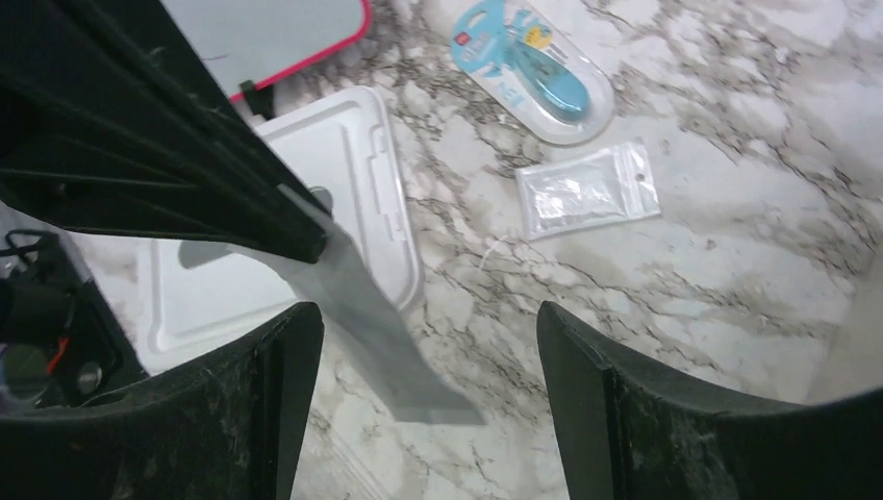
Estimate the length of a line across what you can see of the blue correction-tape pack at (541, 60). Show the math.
True span ≈ 7.5 cm
Edge pixels: (503, 105), (563, 37)
Apparent span = √((563 - 503)² + (105 - 37)²) = 91 px
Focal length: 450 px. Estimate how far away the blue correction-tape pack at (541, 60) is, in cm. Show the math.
Depth = focal length × true span / apparent span = 450 × 7.5 / 91 = 37.1 cm
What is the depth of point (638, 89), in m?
0.348
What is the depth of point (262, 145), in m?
0.121
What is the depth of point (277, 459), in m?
0.109
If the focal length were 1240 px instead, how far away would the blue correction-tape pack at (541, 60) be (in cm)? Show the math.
Depth = focal length × true span / apparent span = 1240 × 7.5 / 91 = 102.2 cm
